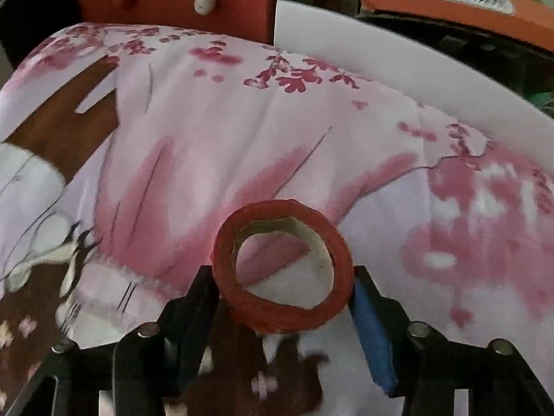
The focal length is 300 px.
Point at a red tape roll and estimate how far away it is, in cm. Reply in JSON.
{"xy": [266, 317], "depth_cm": 10.0}
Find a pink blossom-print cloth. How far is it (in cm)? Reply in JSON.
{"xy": [486, 249], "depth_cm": 15.1}
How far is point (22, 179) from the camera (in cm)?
13.8
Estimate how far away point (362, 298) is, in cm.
9.8
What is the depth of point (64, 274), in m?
0.121
